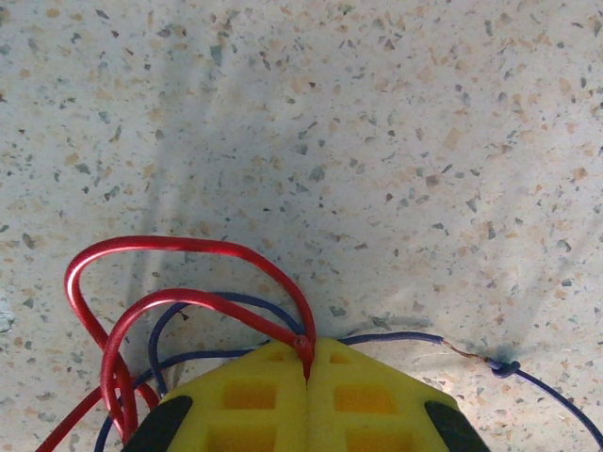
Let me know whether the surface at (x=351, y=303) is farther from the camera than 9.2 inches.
no
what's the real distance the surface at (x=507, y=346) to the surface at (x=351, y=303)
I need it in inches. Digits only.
1.8
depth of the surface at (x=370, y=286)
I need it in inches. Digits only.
3.7
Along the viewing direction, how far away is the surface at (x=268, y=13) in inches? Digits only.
3.3
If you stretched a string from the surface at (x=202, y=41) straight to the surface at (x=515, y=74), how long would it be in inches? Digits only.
3.0
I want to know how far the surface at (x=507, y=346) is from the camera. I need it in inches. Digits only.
4.0
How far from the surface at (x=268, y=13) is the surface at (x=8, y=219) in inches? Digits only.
3.0
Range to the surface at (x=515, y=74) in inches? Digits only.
3.6
